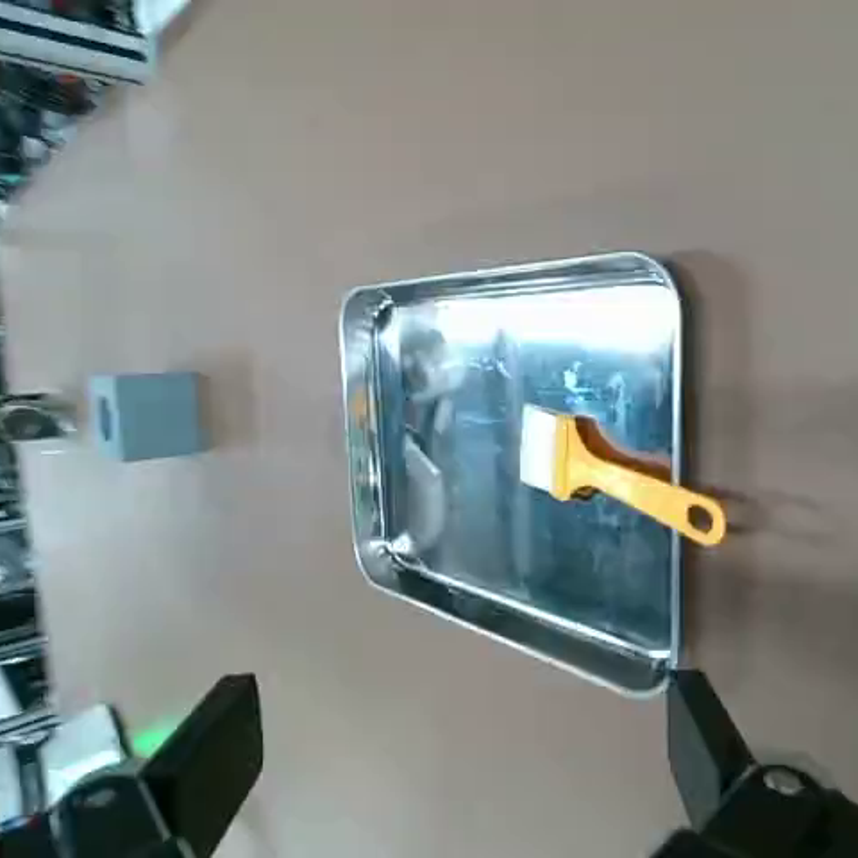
<question>The gripper needs to line up with the brush handle @ (x=667, y=501); what side-to-side move does that take? Reply in plain English.</question>
<answer>The arm's lateral step to align the jaws with the brush handle @ (x=667, y=501) is 7.5 cm right.</answer>
<question>State whether the tray @ (x=571, y=581) appears left or right of the gripper. Reply in plain English.</question>
<answer>Measured against the claw, the tray @ (x=571, y=581) lies right.</answer>
<question>I'm the arm. In my wrist camera, how far is the brush handle @ (x=667, y=501) above or below where I'm pointing? Reply in plain English.</question>
<answer>The gripper's vertical error to the brush handle @ (x=667, y=501), expressed in its own frame, is 1.0 cm up.</answer>
<question>How far forward is the brush handle @ (x=667, y=501), measured from the fingertips along where the gripper points? Reply in plain English.</question>
<answer>Along where the gripper points, the separation between its tips and the brush handle @ (x=667, y=501) is 13.7 cm.</answer>
<question>Would a 9 cm advance of the TCP along its approach vector fall short of the tray @ (x=571, y=581)?</question>
<answer>Yep.</answer>
